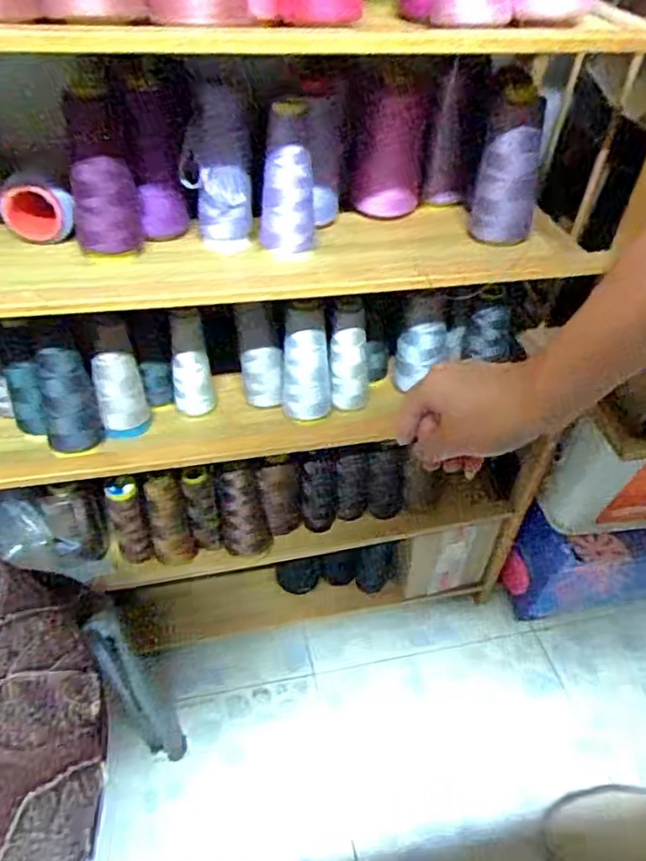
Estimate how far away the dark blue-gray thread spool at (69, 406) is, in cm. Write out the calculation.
Edge pixels: (60, 346), (76, 454)
Actual span ≈ 8.8 cm
Apparent span = √((76 − 60)² + (454 − 346)²) = 109 px
Focal length ≈ 620 px
Depth = focal length × actual span / apparent span = 620 × 8.8 / 109 = 50.1 cm
